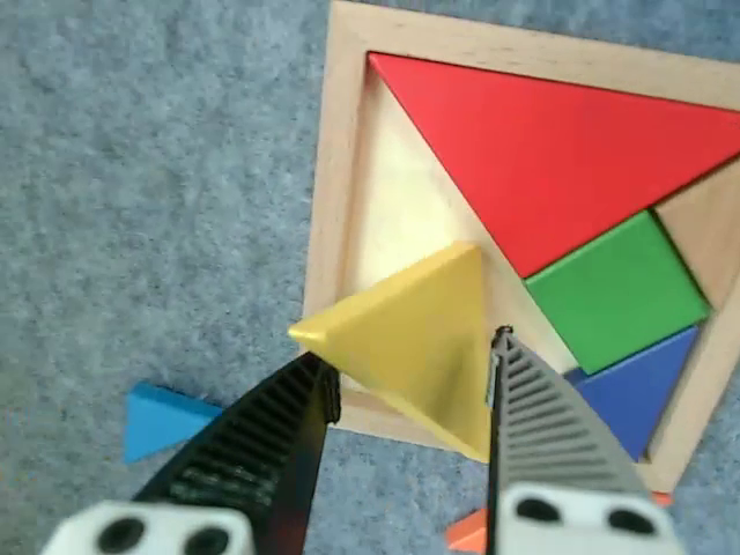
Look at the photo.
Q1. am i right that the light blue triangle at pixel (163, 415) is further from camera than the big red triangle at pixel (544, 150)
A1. yes

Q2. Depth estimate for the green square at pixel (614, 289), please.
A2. 0.139 meters

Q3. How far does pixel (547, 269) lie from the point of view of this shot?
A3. 0.139 meters

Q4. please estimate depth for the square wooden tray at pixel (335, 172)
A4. 0.136 meters

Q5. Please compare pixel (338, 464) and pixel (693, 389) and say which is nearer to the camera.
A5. pixel (693, 389)

